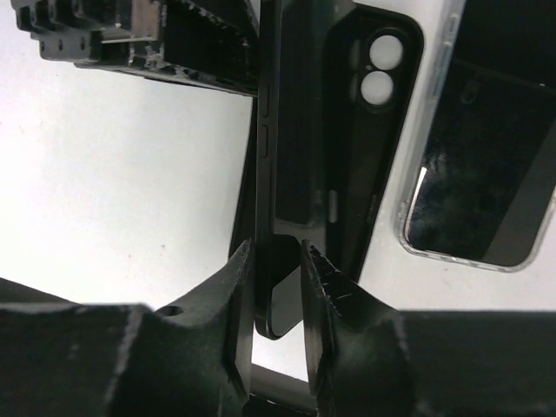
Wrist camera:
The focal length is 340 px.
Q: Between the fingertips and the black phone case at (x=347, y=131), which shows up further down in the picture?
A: In the picture, the fingertips appear further down.
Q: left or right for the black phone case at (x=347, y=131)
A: Hmm, right.
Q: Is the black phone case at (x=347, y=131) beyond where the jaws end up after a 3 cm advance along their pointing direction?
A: yes
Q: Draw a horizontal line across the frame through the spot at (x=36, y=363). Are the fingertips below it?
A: No.
